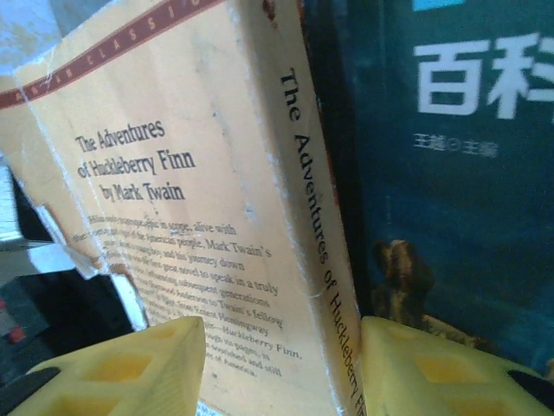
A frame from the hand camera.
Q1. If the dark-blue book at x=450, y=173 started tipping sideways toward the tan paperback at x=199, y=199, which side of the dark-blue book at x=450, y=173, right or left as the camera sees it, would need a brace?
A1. Left.

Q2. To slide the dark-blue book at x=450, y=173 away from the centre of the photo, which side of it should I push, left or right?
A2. Left.

